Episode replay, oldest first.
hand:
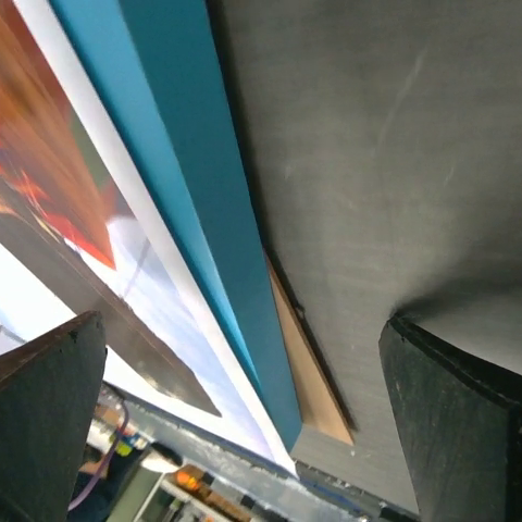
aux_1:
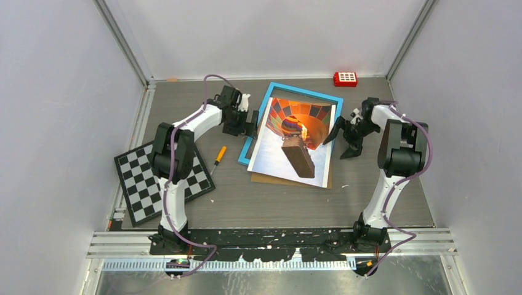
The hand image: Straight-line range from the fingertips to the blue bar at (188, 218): five centimetres.
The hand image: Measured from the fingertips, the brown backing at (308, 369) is seven centimetres away.
